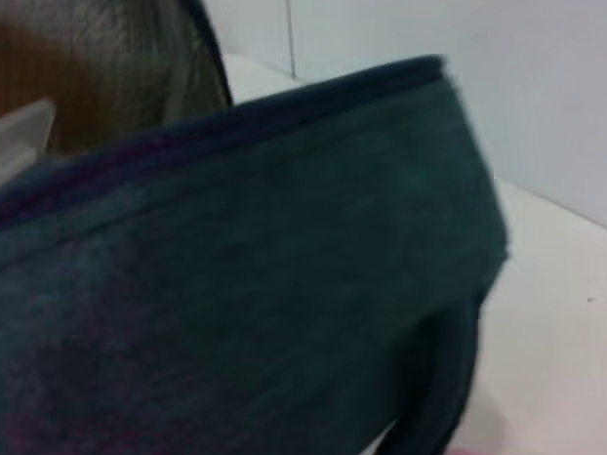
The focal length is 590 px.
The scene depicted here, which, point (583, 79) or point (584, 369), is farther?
point (583, 79)

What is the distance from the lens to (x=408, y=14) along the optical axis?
42.8cm

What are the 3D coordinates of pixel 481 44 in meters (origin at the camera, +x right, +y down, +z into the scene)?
(0.117, -0.120, 0.389)

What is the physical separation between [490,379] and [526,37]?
211 mm

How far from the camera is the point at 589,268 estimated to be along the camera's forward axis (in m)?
0.343

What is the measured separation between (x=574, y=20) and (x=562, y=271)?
142 mm

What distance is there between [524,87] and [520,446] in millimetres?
229

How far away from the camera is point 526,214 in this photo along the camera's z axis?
1.279 feet

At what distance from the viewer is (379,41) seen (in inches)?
18.26

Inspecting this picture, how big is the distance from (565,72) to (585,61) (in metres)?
0.014

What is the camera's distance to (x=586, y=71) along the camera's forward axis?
34.1cm

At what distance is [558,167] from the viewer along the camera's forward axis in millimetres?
385

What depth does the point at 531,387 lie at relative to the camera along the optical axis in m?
0.271

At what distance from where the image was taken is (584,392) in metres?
0.269

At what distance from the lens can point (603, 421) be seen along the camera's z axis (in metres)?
0.255

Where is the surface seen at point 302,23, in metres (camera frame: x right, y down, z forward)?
(-0.001, -0.182, 0.532)

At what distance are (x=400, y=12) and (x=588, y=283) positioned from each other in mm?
231

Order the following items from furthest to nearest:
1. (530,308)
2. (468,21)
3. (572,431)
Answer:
(468,21), (530,308), (572,431)

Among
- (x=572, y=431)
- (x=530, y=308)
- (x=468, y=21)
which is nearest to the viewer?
(x=572, y=431)

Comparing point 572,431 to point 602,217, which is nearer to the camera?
point 572,431

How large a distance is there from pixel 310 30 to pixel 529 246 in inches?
11.12

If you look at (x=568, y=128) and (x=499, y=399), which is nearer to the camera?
(x=499, y=399)

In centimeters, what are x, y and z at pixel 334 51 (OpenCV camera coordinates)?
(2.7, -15.3, 51.4)
